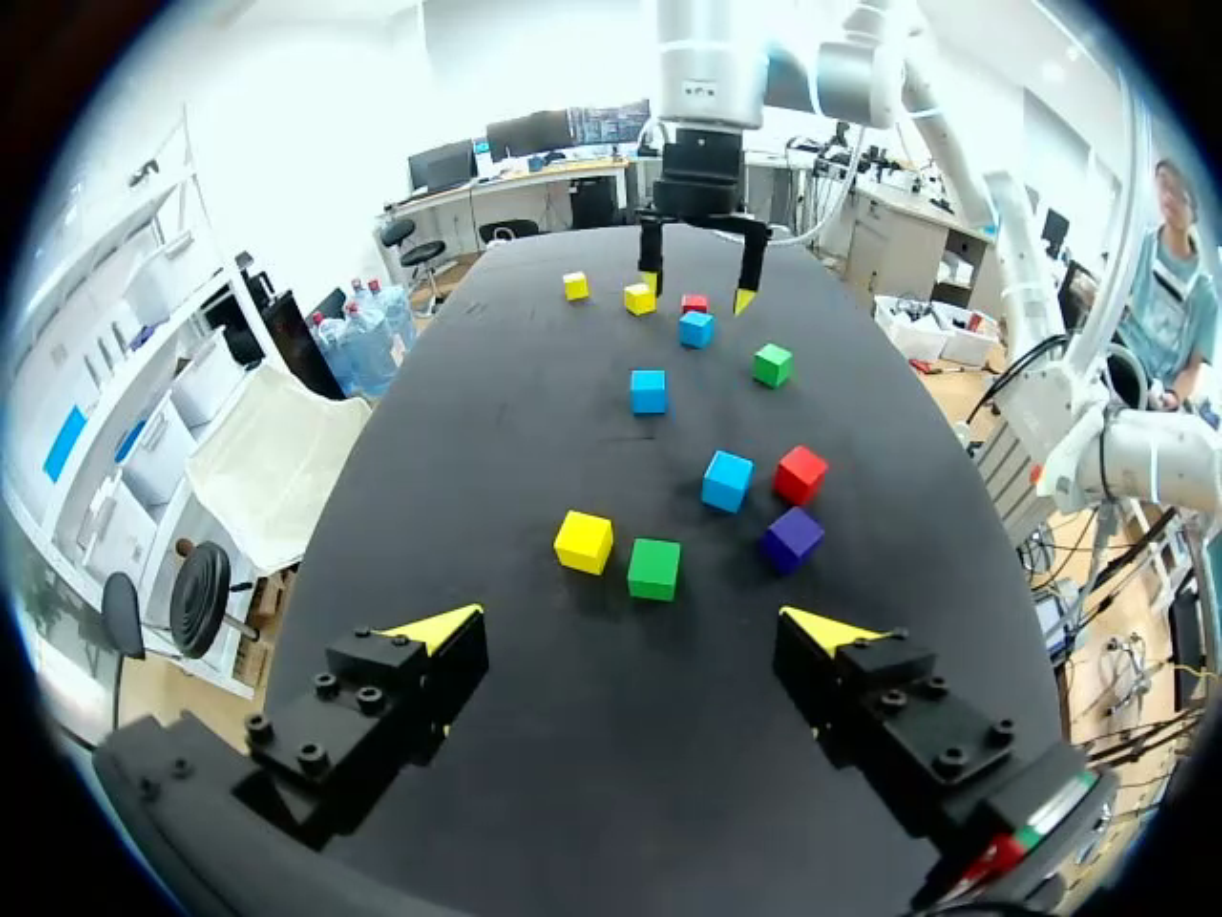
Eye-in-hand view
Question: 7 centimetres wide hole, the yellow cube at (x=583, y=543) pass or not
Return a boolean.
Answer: true

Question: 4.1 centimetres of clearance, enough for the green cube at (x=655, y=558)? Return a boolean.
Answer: true

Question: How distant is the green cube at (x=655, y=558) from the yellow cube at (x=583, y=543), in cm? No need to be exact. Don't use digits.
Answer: five centimetres

